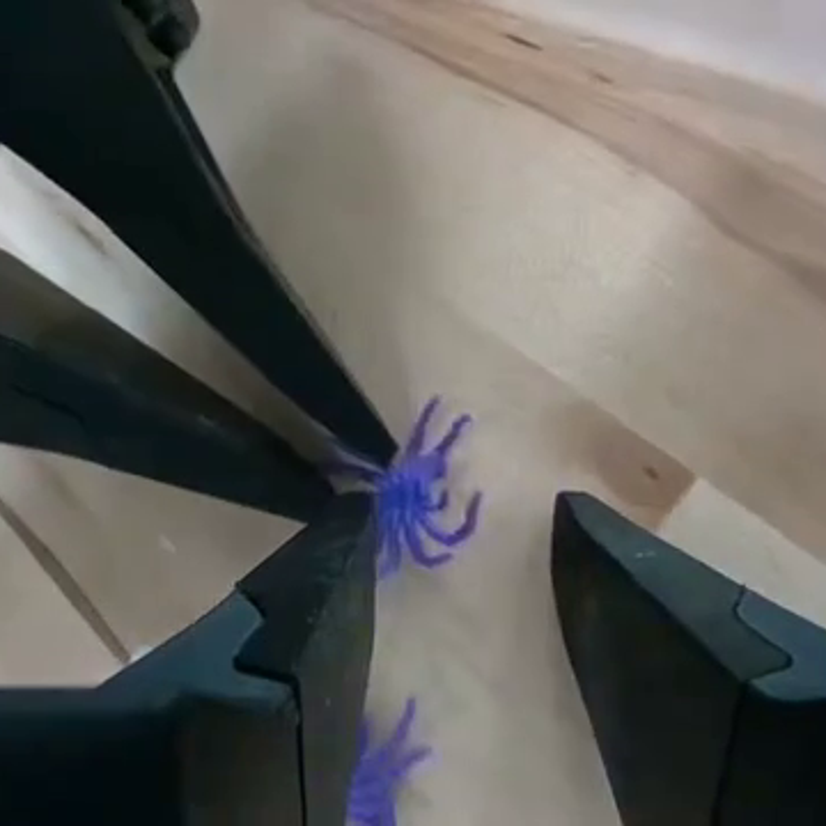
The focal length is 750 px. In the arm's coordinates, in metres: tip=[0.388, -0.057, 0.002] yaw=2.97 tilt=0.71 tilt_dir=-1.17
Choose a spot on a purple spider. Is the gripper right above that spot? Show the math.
Purple spider: at (407, 501)
Where the gripper would land: (490, 538)
Error right in the picture ≈ -0.014 m
Error up in the picture ≈ 0.007 m
Picture right, in the arm's axes = (cos(yaw), sin(yaw)) = (cos(2.97), sin(2.97)) = (-0.985, 0.171)
Picture up, in the arm's axes = (-sin(yaw), cos(yaw)) = (-0.171, -0.985)
Move = error right · picture right + error up · picture up = -0.014 · (-0.985, 0.171) + 0.007 · (-0.171, -0.985) = (0.013, -0.009) m
Target = tip + move = (0.388, -0.057) + (0.013, -0.009) = (0.401, -0.066) m
Length of the move = √(0.013² + (-0.009)²) = 0.016 m
Lined up (within 0.02 m)? 0.016 < 0.02, so yes
